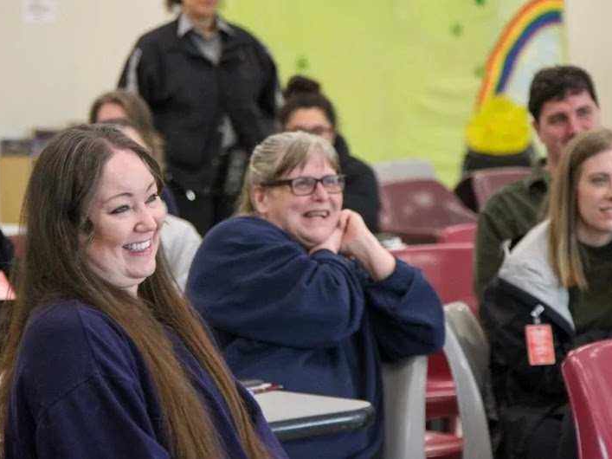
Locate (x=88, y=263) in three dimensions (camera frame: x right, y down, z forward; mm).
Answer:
(-319, 50, 3179)

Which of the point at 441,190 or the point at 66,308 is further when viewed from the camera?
the point at 441,190

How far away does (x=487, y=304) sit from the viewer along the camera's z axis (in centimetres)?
570

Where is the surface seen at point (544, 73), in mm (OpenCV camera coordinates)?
(777, -508, 7058)

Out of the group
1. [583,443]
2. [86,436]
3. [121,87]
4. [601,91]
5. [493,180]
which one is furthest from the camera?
[601,91]

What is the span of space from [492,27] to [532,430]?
867 centimetres

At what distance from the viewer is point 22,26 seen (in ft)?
43.0

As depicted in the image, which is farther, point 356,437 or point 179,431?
point 356,437

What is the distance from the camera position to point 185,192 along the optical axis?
29.5 ft

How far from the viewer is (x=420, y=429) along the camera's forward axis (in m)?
5.04

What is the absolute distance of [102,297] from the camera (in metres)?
3.10

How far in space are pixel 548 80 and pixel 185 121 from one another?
95.4 inches

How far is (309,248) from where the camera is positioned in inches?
206

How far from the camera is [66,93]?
13432 mm

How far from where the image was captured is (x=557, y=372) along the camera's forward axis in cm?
546

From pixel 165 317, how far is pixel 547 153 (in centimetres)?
370

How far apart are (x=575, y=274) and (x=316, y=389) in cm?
99

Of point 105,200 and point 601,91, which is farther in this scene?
point 601,91

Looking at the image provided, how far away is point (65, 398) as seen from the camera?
287cm

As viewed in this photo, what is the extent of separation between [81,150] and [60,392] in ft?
1.46

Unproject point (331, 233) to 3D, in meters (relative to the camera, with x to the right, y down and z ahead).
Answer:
(0.06, 0.01, 5.25)

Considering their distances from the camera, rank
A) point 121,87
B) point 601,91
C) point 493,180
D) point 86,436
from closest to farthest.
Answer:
point 86,436, point 121,87, point 493,180, point 601,91

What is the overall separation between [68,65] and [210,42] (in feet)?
14.5
